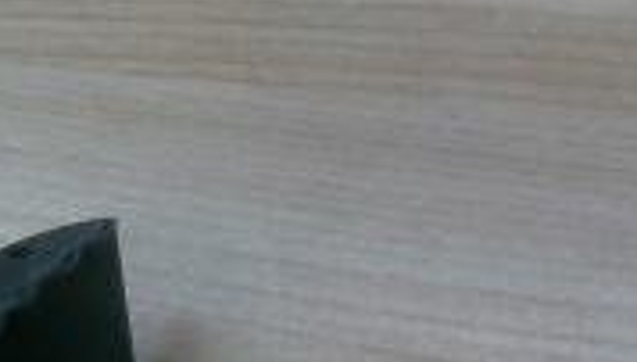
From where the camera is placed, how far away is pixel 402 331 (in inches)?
3.92

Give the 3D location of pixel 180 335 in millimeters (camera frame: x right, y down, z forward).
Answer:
(-17, 20, 104)

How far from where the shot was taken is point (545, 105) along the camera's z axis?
0.369 ft

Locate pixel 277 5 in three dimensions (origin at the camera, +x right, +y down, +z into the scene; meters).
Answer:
(-0.006, -0.028, 0.128)

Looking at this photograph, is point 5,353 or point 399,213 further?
point 399,213

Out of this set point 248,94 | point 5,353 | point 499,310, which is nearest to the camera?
point 5,353

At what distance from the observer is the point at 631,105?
0.362ft

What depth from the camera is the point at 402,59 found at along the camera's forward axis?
12.0cm

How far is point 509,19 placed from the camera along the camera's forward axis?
0.121m

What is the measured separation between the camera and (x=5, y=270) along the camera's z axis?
0.248ft

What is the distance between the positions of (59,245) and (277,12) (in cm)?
6.0

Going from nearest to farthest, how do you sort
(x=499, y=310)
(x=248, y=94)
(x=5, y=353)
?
(x=5, y=353)
(x=499, y=310)
(x=248, y=94)

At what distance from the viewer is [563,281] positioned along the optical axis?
10.0cm

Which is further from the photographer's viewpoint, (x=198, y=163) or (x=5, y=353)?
(x=198, y=163)

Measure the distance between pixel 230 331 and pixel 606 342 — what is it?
0.048m

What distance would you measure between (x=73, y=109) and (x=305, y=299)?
0.156ft

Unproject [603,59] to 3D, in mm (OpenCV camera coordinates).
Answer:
(44, -19, 115)

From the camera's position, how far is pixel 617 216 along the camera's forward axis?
103 millimetres

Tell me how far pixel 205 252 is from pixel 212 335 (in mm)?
12

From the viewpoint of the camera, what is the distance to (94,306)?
8.1 centimetres

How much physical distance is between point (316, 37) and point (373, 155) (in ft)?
0.077

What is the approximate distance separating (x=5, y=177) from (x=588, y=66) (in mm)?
87
